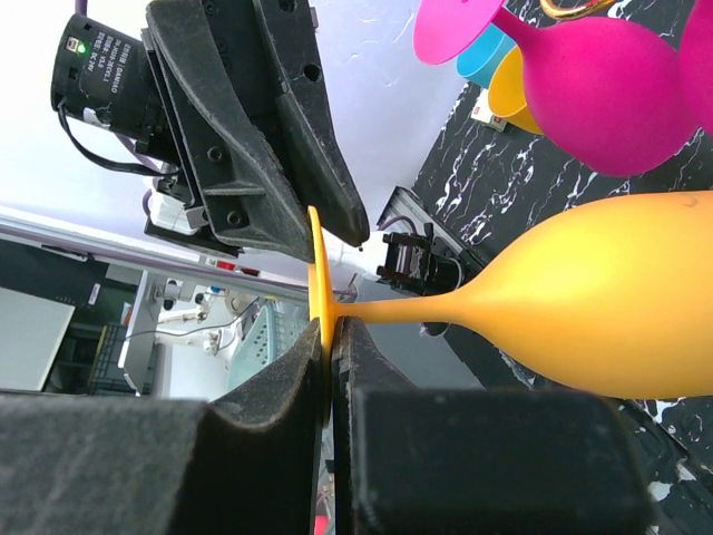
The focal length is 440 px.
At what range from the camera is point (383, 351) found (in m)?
0.834

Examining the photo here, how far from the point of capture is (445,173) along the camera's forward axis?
2.607ft

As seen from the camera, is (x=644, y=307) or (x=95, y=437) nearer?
(x=95, y=437)

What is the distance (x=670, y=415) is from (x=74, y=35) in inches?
20.61

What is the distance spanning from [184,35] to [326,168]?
0.077 meters

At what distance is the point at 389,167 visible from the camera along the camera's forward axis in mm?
897

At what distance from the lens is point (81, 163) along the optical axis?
73.6cm

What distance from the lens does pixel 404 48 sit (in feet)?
2.567

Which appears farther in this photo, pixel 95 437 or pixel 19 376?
pixel 19 376

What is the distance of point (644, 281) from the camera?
5.15 inches

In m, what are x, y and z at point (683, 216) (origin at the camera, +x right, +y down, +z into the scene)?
(0.103, -0.017, 0.137)

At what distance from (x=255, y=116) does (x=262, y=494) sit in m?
0.169

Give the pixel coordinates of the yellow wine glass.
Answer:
(603,295)

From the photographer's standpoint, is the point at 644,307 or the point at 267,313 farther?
the point at 267,313

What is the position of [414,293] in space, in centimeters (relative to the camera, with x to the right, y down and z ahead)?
(8.5, 3.2, 64.4)

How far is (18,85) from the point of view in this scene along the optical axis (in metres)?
0.657

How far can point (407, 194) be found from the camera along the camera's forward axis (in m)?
0.890

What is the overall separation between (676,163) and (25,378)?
3.120 metres
